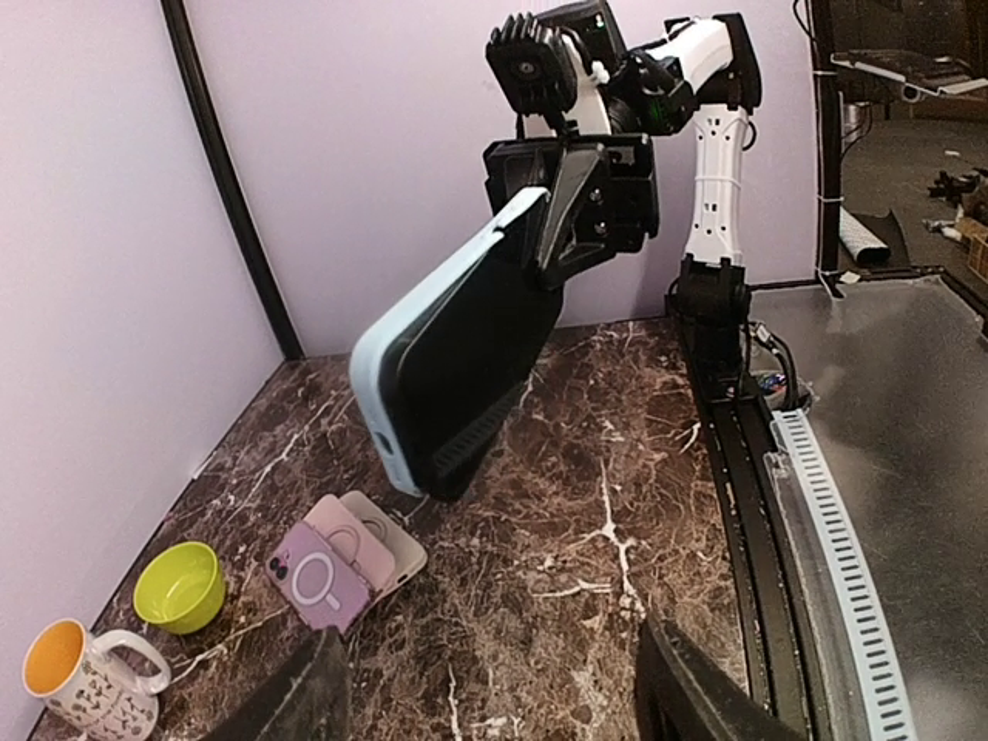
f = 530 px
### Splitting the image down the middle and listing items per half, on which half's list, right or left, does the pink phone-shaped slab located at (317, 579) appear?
left

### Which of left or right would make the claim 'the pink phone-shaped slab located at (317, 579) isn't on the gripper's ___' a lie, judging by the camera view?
left

